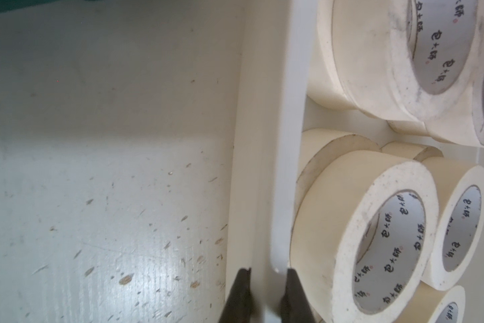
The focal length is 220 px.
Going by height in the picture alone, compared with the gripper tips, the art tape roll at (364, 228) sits higher.
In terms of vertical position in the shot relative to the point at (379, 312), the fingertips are further up.
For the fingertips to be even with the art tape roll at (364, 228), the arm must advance 31 millimeters.
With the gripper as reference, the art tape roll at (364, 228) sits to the right.
